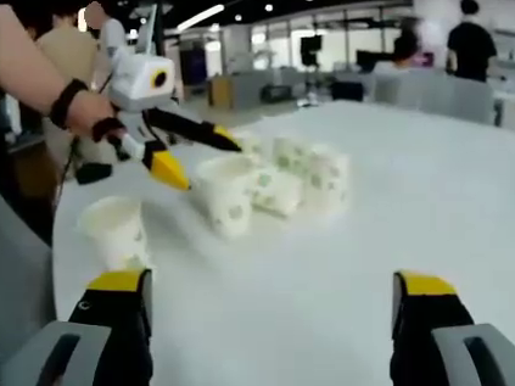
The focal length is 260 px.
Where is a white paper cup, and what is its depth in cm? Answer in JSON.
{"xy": [328, 173], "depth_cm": 31.0}
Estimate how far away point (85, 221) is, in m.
0.20
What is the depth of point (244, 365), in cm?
14.8
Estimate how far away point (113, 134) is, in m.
0.27
